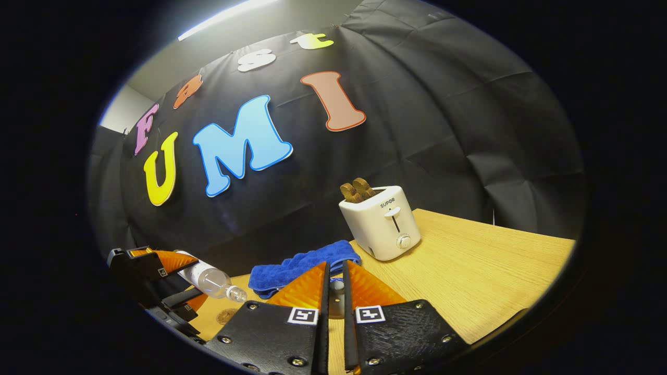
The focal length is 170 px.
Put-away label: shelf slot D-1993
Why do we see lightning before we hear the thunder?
Light travels much faster than sound, so the flash reaches us first.
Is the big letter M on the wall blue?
Yes, the letter M is blue.
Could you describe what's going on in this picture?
A gripper with orange fingers reaches over a wooden table that holds a white toaster, a blue cloth and a clear plastic bottle. Behind the table, colourful letters spelling "Fast UMI" hang on a black backdrop.
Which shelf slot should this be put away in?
It should go in shelf slot D-1993.
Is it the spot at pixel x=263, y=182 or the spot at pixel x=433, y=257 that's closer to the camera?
The spot at pixel x=433, y=257
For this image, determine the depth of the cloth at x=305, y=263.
38.7 cm
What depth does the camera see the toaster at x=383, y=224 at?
30.4 cm
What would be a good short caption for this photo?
Robot gripper at a breakfast table
